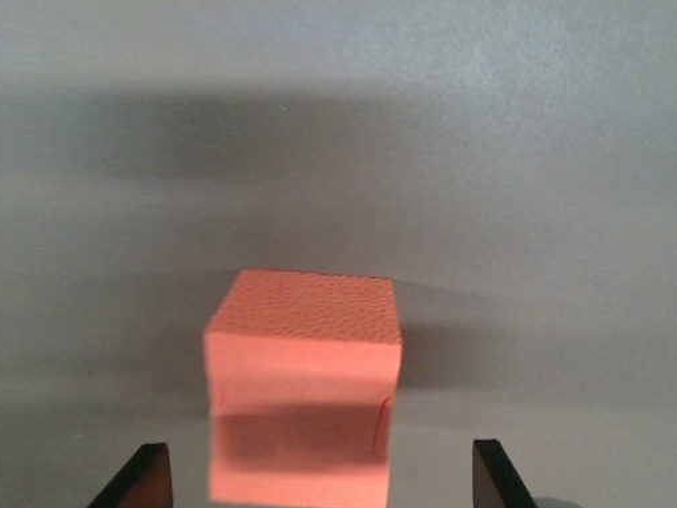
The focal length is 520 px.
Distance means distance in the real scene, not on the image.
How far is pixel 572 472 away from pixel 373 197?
0.157 meters

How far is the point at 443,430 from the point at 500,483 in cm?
10.5

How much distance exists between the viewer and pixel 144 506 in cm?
13.1

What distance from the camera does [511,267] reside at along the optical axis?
20.1 centimetres

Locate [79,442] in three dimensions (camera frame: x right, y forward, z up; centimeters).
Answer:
(-11.7, 23.3, -8.5)

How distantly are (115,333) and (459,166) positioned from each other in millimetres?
155

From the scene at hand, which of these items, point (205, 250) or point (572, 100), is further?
point (205, 250)

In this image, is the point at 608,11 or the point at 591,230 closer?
the point at 608,11

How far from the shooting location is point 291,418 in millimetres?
167

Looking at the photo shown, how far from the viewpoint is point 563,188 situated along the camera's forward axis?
0.191m

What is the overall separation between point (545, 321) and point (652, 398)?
0.062 metres

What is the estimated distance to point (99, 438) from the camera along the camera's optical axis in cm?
23.2

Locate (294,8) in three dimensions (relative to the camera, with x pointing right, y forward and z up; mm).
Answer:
(-15, 178, 84)

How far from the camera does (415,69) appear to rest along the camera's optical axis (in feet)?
0.596

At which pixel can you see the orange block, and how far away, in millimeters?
[305,391], 164 millimeters

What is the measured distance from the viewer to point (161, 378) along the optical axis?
22.2 cm

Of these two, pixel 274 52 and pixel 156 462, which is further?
pixel 274 52

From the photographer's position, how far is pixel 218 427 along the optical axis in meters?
0.169
